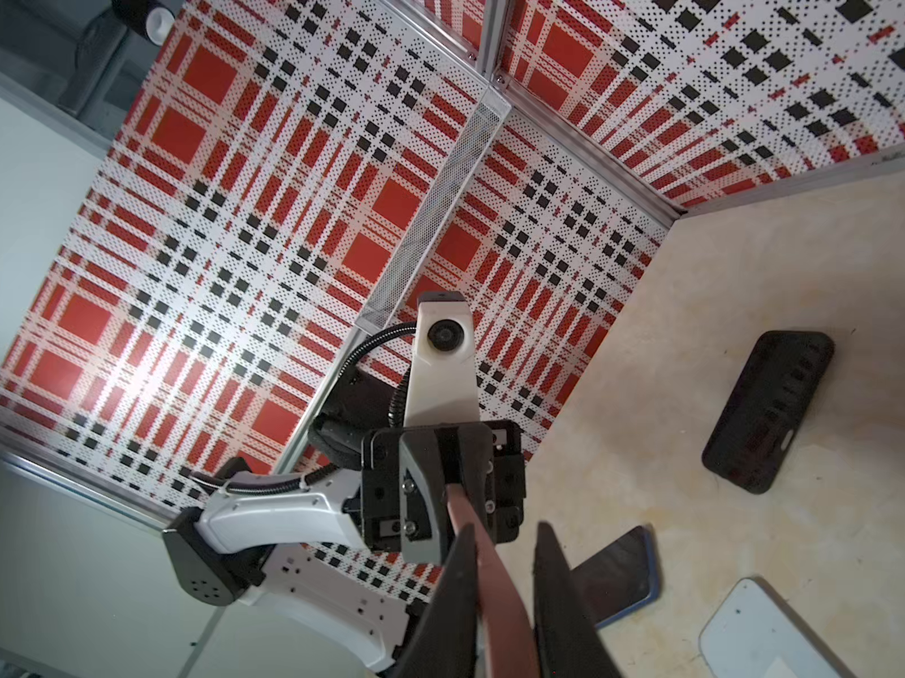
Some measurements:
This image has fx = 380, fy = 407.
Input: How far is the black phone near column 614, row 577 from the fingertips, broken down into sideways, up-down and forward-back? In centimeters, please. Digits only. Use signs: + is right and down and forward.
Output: 12.9, 32.5, 19.5
